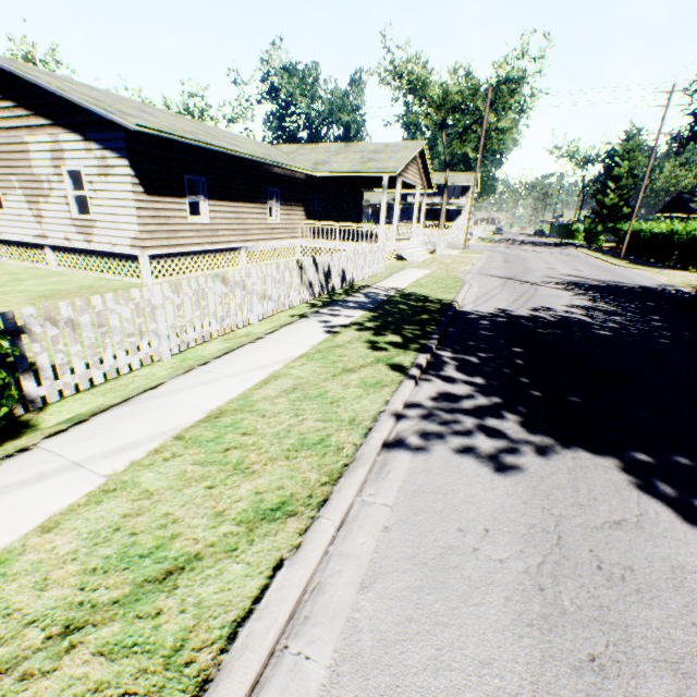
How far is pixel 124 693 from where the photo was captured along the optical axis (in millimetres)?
1812

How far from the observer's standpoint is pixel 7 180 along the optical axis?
12.9 meters

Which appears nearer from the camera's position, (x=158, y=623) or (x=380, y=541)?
(x=158, y=623)

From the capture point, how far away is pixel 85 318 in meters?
4.66

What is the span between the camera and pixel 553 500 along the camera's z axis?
3367 mm

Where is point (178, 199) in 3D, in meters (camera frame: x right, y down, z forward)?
(-6.00, -5.23, 12.27)

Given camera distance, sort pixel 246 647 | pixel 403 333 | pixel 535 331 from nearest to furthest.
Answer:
pixel 246 647
pixel 403 333
pixel 535 331

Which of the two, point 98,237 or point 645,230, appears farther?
point 645,230

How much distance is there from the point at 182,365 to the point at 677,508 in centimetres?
658

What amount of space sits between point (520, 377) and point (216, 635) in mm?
5596

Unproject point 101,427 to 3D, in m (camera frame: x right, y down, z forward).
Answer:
(-2.81, 0.90, 3.97)

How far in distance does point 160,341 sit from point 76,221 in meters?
9.87

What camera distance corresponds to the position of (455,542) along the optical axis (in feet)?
9.45

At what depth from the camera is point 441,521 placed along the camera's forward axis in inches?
121

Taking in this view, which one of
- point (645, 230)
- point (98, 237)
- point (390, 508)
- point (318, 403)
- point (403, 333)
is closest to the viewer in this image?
point (390, 508)

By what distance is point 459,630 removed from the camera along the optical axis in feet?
7.44

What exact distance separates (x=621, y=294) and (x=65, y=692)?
17.8 meters

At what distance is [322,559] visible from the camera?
2.70 meters

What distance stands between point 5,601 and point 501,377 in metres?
6.22

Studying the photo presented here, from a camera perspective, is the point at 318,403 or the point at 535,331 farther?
the point at 535,331

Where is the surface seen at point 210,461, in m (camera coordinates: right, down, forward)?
(-1.39, 1.14, 3.51)

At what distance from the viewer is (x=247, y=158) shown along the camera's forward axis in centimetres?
1346

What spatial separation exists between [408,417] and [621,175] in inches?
2974
